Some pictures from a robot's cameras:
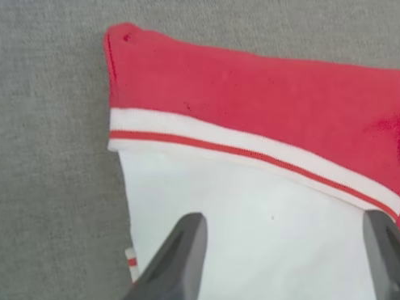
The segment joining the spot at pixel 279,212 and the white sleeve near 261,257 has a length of 1.0 in.
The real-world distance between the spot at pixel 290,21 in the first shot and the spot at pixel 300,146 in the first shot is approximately 3.6 in.
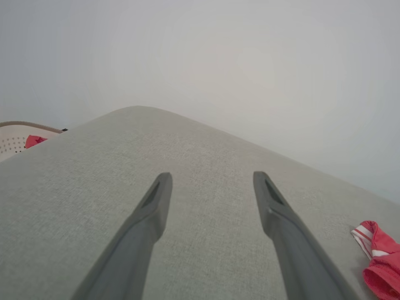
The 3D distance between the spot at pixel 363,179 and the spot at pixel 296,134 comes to 11.7 in.
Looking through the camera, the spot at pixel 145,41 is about 26.9 in away.
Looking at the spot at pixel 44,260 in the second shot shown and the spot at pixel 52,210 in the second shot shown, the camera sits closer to the spot at pixel 44,260 in the second shot shown.
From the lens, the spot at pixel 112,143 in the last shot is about 14.0 in away.
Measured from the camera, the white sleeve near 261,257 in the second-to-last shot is 7.5 in away.
